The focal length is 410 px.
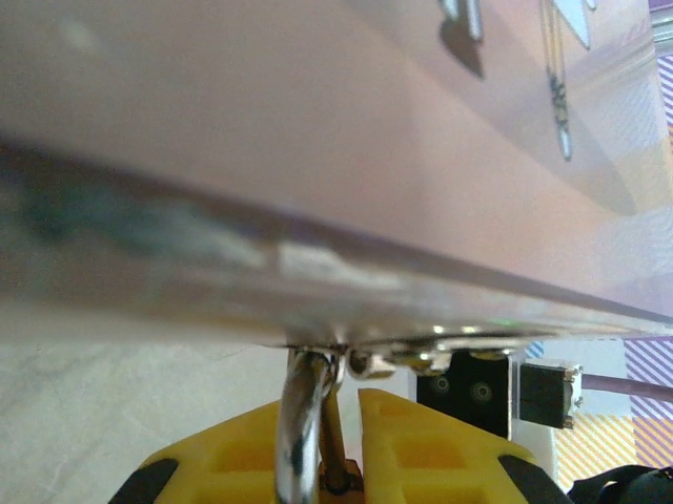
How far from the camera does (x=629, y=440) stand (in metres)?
0.480

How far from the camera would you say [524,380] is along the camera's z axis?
170 mm

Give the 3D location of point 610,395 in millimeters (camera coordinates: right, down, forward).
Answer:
(338, 172, 493)

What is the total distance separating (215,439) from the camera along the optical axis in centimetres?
6.7

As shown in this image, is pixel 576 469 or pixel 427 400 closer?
pixel 427 400

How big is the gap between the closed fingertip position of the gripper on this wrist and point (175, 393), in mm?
91

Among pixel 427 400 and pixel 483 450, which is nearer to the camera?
pixel 483 450

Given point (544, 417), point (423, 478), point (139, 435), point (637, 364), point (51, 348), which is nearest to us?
point (423, 478)

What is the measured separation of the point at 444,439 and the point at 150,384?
0.384ft

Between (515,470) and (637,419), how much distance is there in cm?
56.3

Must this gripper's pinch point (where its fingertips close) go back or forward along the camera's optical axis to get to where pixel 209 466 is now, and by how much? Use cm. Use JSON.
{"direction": "back", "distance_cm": 3.4}

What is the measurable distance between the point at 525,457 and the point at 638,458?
564mm

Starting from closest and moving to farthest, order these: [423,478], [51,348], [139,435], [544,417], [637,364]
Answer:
[423,478] → [51,348] → [139,435] → [544,417] → [637,364]

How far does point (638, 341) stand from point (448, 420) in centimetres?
54.9

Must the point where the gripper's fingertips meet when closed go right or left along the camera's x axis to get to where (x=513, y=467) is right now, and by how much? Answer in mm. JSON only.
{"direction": "right", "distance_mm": 25}

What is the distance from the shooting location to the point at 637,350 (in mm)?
488

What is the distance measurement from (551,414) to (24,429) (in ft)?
0.585

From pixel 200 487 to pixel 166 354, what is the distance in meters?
0.110

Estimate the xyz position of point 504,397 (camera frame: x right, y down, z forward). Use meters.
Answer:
(0.070, 0.058, 0.166)

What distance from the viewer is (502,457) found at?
61mm

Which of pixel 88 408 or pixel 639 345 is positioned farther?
pixel 639 345

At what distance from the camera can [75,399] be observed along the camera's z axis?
0.399 feet

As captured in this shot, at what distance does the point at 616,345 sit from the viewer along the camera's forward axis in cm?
49.7

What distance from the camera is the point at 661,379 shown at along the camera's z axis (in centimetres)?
47.6

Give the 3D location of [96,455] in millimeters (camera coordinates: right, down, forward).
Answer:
(-73, 63, 127)

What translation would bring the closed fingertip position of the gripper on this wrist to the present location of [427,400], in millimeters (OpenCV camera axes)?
(42, 30, 88)

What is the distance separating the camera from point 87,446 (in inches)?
4.89
